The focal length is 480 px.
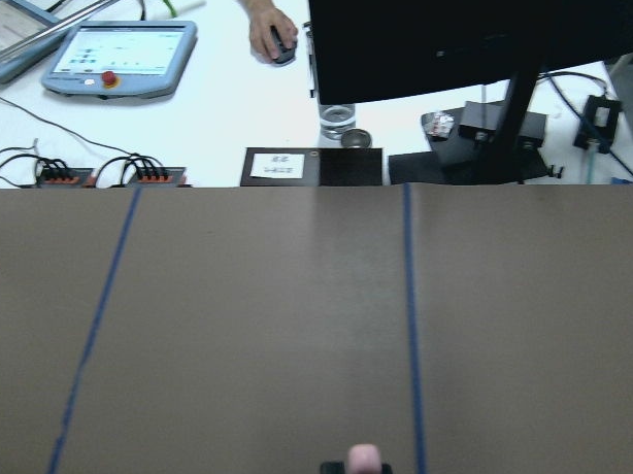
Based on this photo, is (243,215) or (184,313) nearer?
(184,313)

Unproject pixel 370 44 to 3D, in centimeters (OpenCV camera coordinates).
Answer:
(6.9, -24.4, 60.4)

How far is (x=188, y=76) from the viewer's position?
99.4cm

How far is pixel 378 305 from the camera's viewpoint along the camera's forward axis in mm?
583

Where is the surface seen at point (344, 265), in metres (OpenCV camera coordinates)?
(0.037, 0.037, 0.616)

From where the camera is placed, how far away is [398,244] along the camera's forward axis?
625mm

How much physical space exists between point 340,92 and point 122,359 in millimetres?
451

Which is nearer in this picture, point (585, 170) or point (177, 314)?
point (177, 314)

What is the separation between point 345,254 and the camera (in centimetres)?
62.5

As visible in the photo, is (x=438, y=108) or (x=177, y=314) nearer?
(x=177, y=314)

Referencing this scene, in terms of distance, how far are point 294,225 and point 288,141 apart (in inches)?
10.47

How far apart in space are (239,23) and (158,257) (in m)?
0.668

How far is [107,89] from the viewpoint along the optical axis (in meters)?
0.966

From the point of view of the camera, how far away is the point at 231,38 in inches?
41.28

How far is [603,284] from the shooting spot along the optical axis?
57.1cm

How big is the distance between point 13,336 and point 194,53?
69.0cm

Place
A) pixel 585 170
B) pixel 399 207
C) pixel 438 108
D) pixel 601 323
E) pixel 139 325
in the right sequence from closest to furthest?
1. pixel 601 323
2. pixel 139 325
3. pixel 399 207
4. pixel 585 170
5. pixel 438 108

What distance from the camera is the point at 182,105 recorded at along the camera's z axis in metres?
0.948

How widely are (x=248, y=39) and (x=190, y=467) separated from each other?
85.7cm

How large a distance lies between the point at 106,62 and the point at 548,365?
0.997 m

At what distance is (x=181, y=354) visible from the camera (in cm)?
57.3

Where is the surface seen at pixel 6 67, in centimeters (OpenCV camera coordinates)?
(-67.3, -36.9, 102.8)

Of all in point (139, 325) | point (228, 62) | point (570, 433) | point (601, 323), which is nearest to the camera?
point (570, 433)
